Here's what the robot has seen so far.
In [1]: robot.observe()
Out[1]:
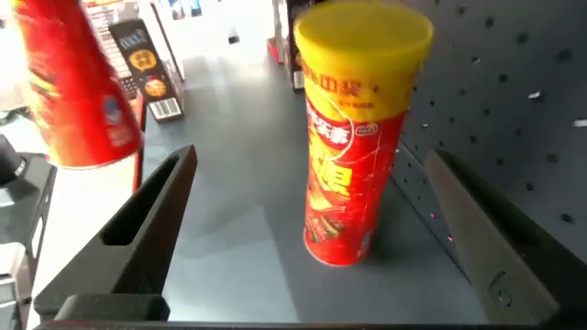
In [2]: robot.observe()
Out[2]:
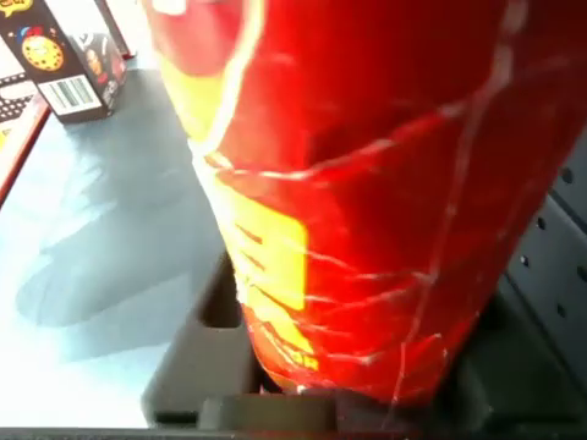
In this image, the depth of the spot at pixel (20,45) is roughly 29.2 centimeters.
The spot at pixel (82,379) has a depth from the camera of 17.0 centimeters.
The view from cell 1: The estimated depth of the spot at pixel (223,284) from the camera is 26.4 centimeters.
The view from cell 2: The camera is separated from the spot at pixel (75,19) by 31.6 centimeters.
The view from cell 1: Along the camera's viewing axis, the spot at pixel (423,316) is 23.6 centimeters out.
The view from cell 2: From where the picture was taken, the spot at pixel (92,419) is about 16.1 centimeters away.
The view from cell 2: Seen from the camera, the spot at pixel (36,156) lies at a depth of 30.7 centimeters.
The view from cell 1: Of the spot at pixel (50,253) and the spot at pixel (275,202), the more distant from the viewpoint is the spot at pixel (50,253).
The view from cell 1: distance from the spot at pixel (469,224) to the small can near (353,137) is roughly 8.9 centimeters
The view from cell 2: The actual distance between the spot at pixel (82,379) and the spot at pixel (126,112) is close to 22.7 centimeters.
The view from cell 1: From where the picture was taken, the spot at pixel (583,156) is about 15.0 centimeters away.
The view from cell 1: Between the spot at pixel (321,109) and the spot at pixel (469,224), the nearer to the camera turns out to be the spot at pixel (469,224).
